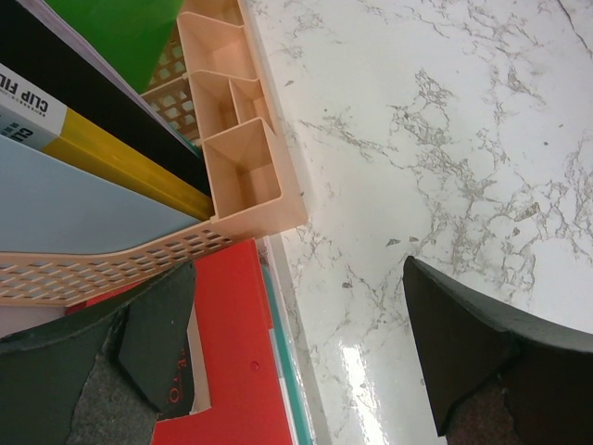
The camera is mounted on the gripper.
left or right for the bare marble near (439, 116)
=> Right.
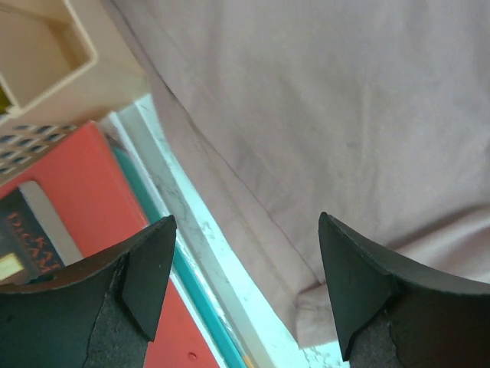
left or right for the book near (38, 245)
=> Left.
